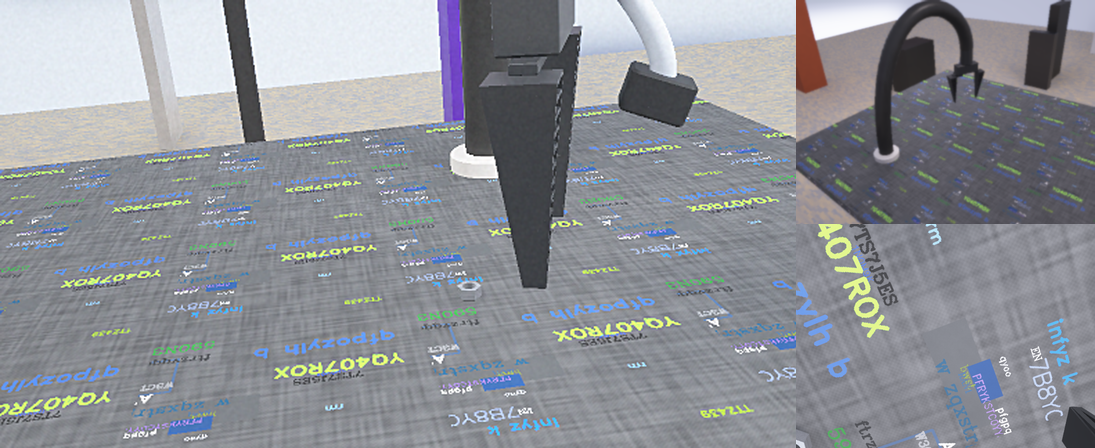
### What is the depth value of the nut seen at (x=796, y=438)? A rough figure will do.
approximately 17 cm

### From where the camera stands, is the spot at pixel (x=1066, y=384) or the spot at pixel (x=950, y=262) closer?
the spot at pixel (x=950, y=262)

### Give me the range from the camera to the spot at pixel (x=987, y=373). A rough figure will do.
approximately 18 cm

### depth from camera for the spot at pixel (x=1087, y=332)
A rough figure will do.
approximately 17 cm

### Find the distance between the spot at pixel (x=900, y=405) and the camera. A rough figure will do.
approximately 18 cm

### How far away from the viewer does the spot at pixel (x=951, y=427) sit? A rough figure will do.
approximately 19 cm

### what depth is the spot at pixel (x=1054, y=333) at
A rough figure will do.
approximately 17 cm

